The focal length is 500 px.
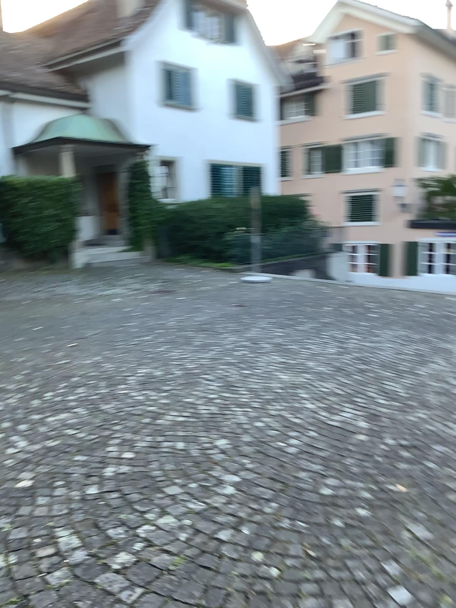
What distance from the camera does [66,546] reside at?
2.08 meters

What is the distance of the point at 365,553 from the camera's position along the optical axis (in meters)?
2.09

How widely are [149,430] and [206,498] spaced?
95 cm

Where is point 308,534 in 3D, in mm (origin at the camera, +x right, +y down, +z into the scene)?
(360, 1044, 2217)

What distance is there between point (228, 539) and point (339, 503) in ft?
2.10

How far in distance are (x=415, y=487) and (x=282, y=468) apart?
0.71 meters

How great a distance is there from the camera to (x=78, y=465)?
110 inches

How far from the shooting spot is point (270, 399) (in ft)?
13.2

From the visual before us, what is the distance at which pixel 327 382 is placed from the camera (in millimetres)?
4477

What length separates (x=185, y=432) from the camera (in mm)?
3307

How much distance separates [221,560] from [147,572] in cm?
29

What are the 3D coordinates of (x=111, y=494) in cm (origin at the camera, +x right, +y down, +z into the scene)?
(-57, 98, 250)

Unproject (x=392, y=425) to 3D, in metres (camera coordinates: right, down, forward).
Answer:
(1.15, 0.89, 3.52)

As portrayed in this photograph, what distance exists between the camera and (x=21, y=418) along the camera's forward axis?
3459 mm

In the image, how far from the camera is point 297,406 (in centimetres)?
387

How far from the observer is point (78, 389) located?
4.11 metres
